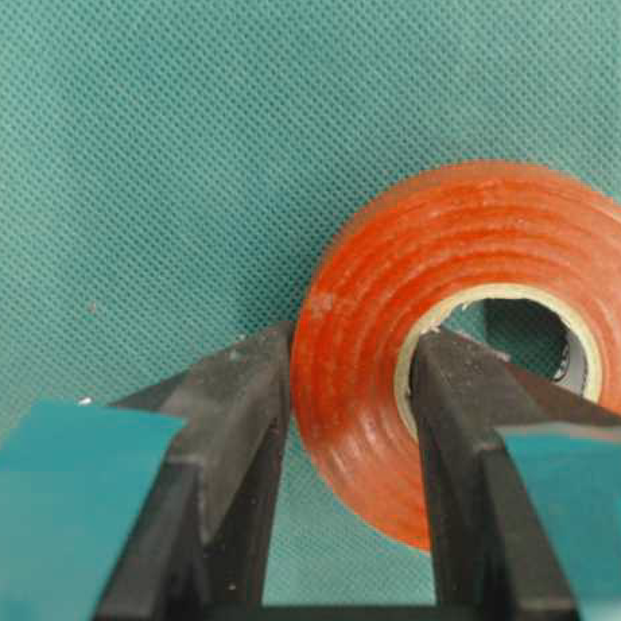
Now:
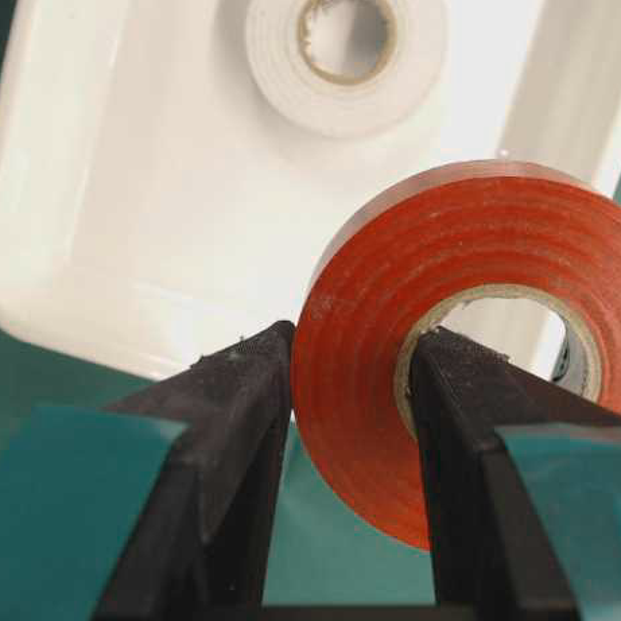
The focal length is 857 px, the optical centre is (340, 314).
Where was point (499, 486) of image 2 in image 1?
on the gripper
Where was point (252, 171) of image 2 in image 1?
out of view
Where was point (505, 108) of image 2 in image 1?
out of view
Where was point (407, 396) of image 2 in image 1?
moved
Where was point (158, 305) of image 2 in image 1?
out of view
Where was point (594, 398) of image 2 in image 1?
moved
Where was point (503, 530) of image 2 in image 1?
on the gripper
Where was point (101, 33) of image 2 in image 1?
out of view
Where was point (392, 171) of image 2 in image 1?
out of view
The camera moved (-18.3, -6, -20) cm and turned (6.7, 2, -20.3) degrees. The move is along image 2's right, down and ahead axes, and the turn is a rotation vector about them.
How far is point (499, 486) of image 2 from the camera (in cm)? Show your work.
Same point in image 1: it moves with the camera, so can't triangulate
Estimated depth ~ 8.4 cm
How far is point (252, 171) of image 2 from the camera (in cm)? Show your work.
Same point in image 1: out of view, so can't triangulate
Estimated depth ~ 34.9 cm
